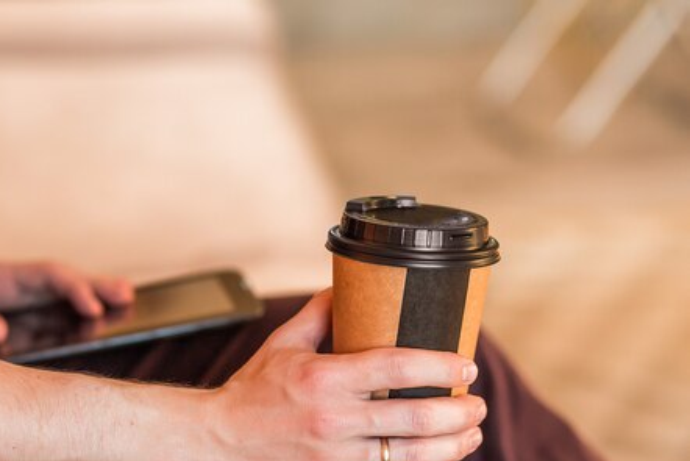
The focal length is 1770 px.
Comparing the tablet and the takeaway coffee cup at pixel (x=409, y=278), the smaller distance from the camera belongs to the takeaway coffee cup.
Looking through the camera, the black plastic lid is about 88 cm away.
Looking at the point at (x=52, y=285) and the point at (x=412, y=230), what sits nearer the lens is the point at (x=412, y=230).
